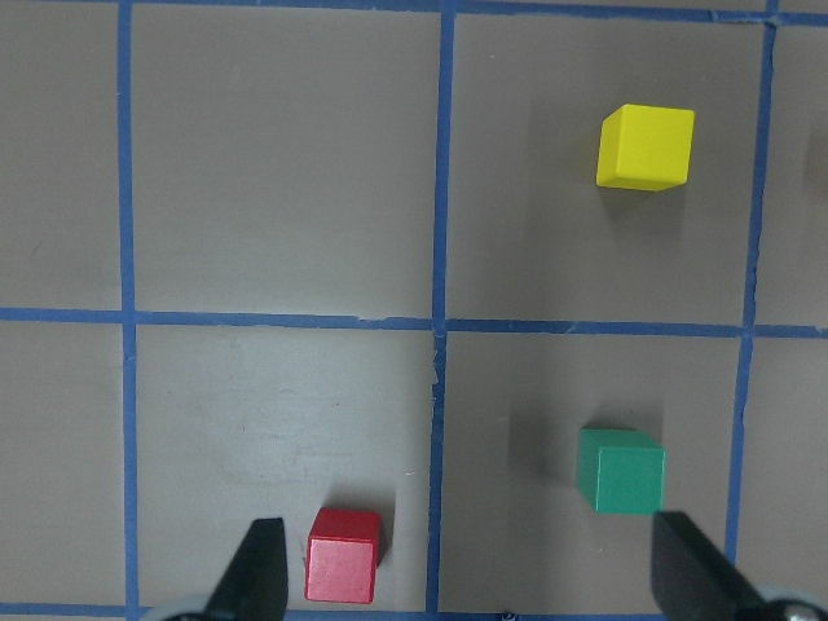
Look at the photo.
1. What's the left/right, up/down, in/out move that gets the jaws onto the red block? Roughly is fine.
left by 67 millimeters, down by 138 millimeters, forward by 266 millimeters
